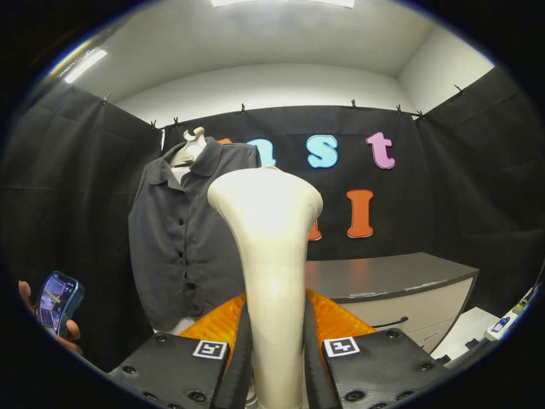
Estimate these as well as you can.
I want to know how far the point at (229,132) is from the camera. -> The depth is 127.5 centimeters.
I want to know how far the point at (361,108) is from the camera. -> The depth is 121.0 centimeters.
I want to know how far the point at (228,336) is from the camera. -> The depth is 7.4 centimeters.
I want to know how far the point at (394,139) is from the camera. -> The depth is 114.1 centimeters.
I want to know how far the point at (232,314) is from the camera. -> The depth is 9.8 centimeters.
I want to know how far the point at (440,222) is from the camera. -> The depth is 96.1 centimeters.
